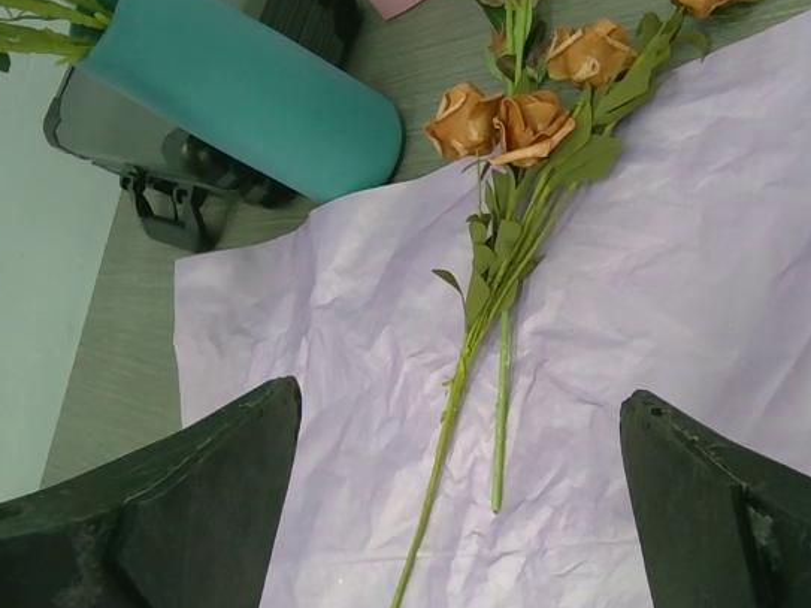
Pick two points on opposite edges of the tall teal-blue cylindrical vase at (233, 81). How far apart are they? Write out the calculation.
True size ≈ 20.5 cm
Opposite edges: (114, 14), (392, 172)
Size in pixels = √((392 - 114)² + (172 - 14)²) = 320 px
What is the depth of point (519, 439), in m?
0.388
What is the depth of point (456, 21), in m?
0.508
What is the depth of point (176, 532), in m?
0.088
